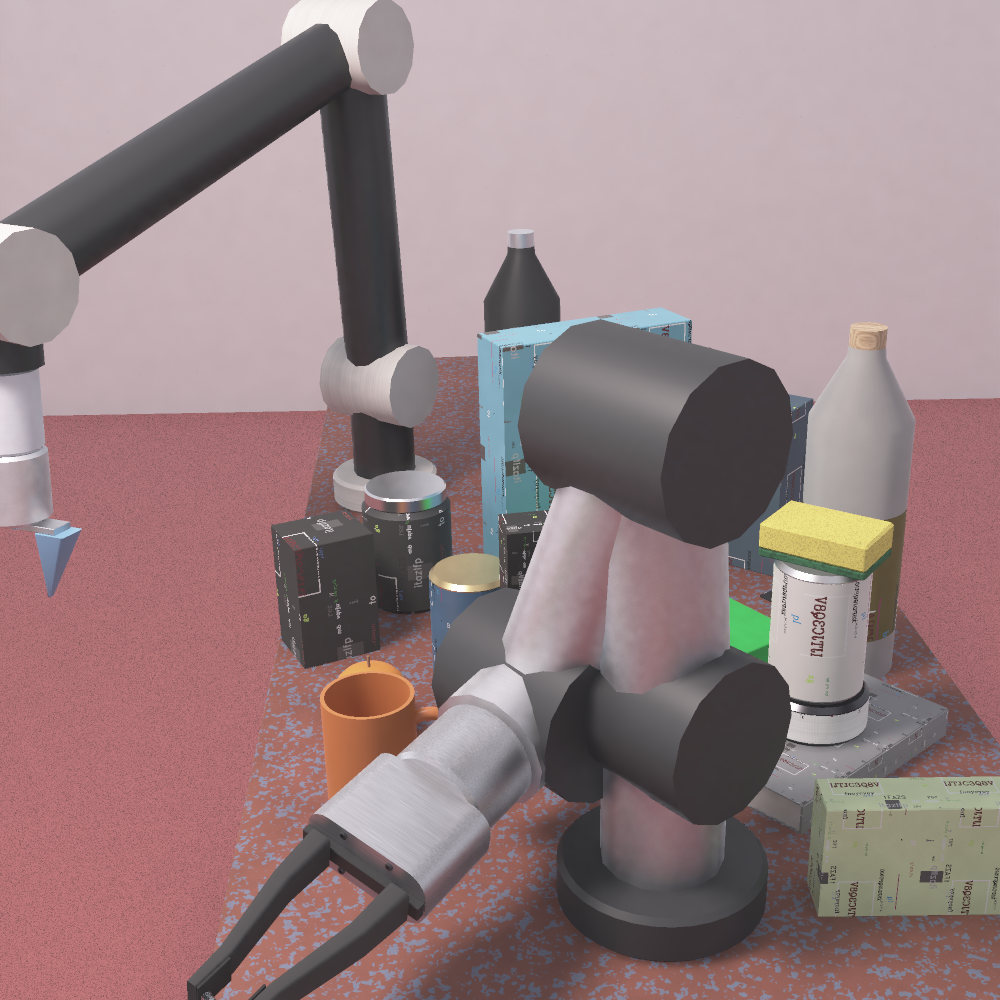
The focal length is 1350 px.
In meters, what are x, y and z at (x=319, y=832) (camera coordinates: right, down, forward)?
(-0.105, 0.194, 0.785)

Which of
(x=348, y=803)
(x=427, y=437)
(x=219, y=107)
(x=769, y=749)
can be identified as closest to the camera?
(x=348, y=803)

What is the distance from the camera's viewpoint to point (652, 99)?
12.170 ft

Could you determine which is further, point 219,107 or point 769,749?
point 219,107

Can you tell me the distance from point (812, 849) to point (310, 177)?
3.189 m

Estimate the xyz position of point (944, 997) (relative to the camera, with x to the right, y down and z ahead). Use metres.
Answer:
(0.275, 0.308, 0.835)

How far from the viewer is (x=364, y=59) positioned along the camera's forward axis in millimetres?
1361

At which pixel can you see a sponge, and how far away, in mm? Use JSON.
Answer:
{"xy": [826, 540], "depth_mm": 998}

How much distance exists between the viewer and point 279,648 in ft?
4.179

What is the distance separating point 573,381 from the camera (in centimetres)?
77.3

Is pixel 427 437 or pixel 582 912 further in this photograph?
pixel 427 437

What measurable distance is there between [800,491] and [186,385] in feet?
9.640

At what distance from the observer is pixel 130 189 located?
1.166 metres

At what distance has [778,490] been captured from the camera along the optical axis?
135.6cm

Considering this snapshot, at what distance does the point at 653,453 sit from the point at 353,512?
89.5 cm

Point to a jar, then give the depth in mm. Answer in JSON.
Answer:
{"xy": [407, 536], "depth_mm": 1295}

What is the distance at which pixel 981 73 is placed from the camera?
3.674 meters

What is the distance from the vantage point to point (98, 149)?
3777 millimetres

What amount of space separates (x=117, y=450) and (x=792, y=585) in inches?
120.25
